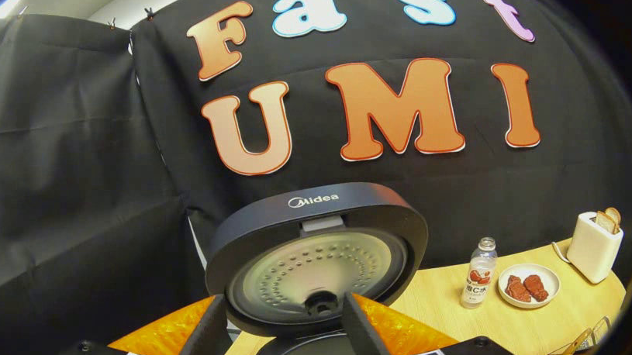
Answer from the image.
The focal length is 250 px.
Q1. So how much further back is the point at (242, 42) than the rice cooker at (316, 319), then? Reply in plain English.
A1. The distance from the camera to the point at (242, 42) exceeds that to the rice cooker at (316, 319) by 41.9 cm.

Q2. So how much further back is the point at (463, 145) than the point at (426, 335), then? Reply in plain English.
A2. The distance from the camera to the point at (463, 145) exceeds that to the point at (426, 335) by 52.6 cm.

Q3. So how much further back is the point at (443, 232) than the point at (278, 300), then? Reply in plain English.
A3. The distance from the camera to the point at (443, 232) exceeds that to the point at (278, 300) by 40.2 cm.

